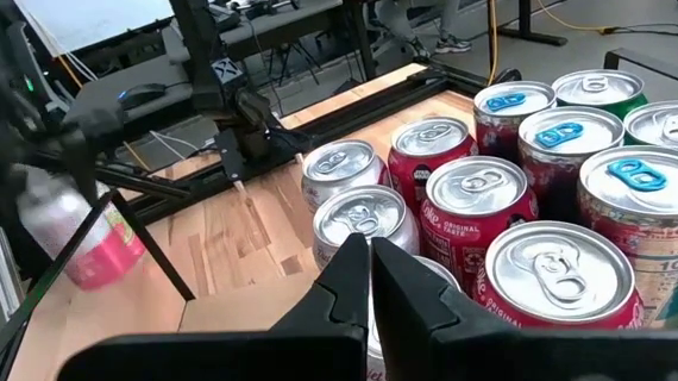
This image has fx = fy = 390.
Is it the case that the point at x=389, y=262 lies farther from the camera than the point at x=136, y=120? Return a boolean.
false
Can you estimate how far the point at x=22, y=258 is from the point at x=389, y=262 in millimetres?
about 672 mm
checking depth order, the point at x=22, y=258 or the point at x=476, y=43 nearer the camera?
the point at x=22, y=258
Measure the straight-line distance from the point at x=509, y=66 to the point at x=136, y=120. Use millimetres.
about 2605 mm
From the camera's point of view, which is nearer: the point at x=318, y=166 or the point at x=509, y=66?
the point at x=318, y=166
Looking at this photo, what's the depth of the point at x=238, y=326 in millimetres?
about 338 mm
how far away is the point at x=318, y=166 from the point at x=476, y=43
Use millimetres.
about 3411 mm
